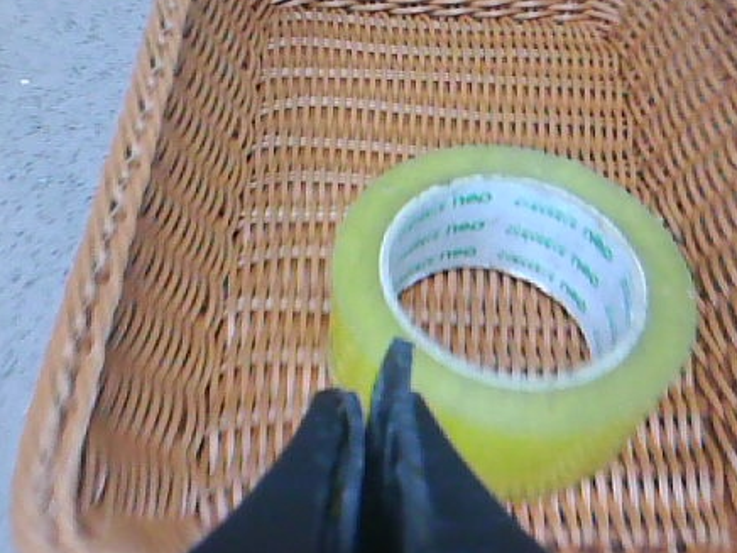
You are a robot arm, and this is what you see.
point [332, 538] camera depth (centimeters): 8
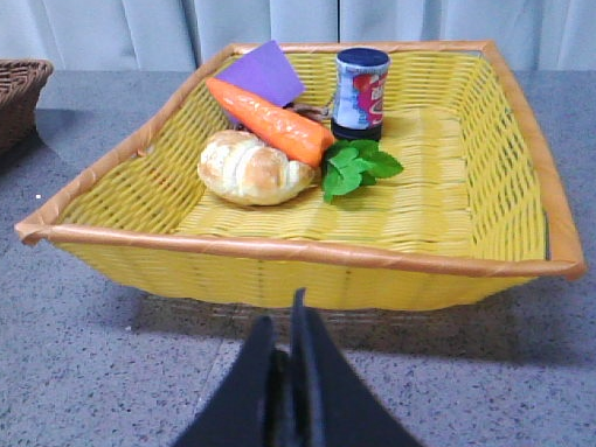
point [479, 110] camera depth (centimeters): 52
